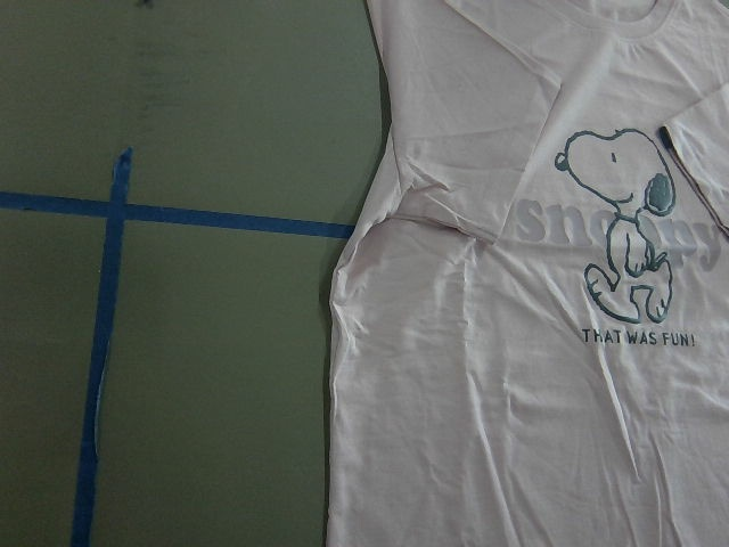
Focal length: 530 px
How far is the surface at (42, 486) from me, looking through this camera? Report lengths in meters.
0.285 m
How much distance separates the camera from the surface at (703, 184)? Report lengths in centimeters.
47.5 cm
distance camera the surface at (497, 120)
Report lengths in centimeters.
42.5 cm
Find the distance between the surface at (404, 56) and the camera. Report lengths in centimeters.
41.2 cm
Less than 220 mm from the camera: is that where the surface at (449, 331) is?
no
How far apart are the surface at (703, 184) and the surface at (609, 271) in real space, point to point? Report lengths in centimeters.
14.3 cm
